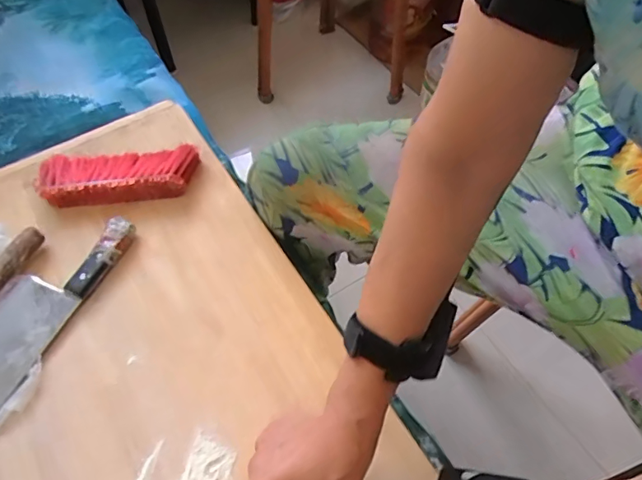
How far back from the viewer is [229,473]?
426 mm

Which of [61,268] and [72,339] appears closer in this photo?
[72,339]

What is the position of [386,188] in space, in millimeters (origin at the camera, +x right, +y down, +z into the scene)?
(64, -51, 460)

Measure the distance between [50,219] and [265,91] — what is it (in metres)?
0.788

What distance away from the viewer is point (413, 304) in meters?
0.331

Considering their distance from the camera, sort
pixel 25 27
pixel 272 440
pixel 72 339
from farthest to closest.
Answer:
pixel 25 27 > pixel 72 339 > pixel 272 440

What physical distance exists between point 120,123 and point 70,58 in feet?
0.643

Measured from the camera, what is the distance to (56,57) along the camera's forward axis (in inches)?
28.65

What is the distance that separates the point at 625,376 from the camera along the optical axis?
384 millimetres

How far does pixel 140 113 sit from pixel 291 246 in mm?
311

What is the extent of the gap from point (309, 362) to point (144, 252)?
0.235m

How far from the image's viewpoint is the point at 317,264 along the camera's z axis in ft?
1.946

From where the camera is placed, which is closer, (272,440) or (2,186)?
(272,440)

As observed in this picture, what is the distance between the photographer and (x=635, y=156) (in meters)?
0.372

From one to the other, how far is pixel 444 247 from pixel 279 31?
4.332ft

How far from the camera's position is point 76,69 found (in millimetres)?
716

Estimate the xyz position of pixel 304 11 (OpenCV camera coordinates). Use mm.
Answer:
(-53, -740, 1479)

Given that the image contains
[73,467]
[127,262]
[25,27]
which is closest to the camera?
[73,467]

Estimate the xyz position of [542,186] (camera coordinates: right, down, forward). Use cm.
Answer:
(20.3, -5.0, 43.7)

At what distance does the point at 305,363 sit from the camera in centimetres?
46.4

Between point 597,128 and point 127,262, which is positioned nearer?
point 597,128

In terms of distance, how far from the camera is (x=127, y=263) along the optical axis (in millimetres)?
530

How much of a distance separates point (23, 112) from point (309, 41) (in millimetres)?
1120
